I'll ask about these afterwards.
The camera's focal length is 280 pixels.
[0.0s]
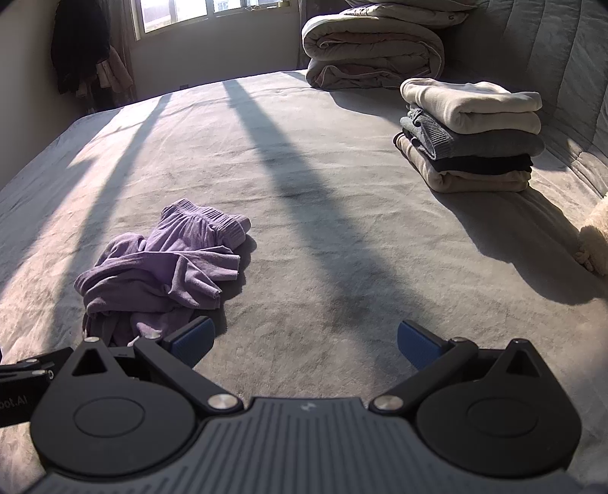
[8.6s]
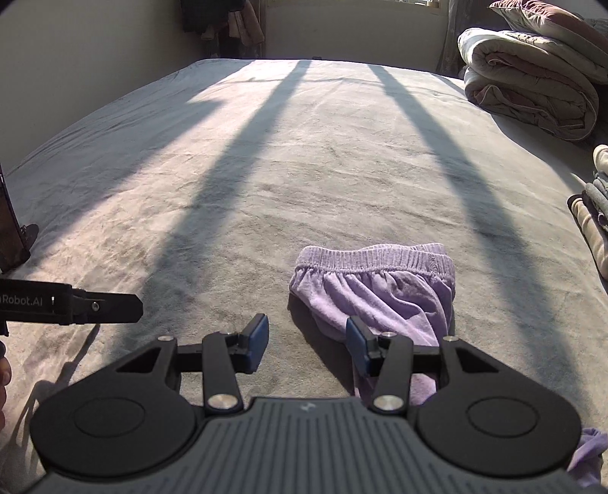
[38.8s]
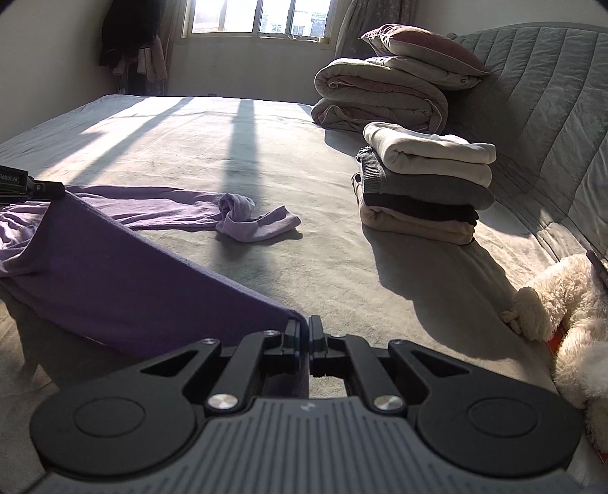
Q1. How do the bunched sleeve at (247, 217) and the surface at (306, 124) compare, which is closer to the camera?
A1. bunched sleeve at (247, 217)

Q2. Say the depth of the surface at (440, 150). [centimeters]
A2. 32.8

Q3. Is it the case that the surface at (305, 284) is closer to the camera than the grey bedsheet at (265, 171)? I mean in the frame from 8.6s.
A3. yes

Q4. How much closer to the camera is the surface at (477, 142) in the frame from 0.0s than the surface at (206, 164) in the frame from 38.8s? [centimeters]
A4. 23.0

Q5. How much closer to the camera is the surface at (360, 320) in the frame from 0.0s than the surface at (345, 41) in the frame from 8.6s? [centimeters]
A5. 157.8

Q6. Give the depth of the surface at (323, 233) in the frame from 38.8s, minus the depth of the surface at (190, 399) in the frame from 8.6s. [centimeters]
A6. 22.1

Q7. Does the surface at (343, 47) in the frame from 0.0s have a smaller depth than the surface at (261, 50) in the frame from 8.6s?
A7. yes

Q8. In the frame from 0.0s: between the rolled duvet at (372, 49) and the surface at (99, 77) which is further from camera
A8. surface at (99, 77)

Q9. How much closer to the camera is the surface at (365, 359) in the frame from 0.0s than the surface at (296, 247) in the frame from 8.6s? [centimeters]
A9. 5.7

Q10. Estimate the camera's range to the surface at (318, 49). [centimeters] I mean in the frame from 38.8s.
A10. 198.0

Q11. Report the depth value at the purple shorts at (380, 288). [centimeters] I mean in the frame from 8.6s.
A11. 18.0

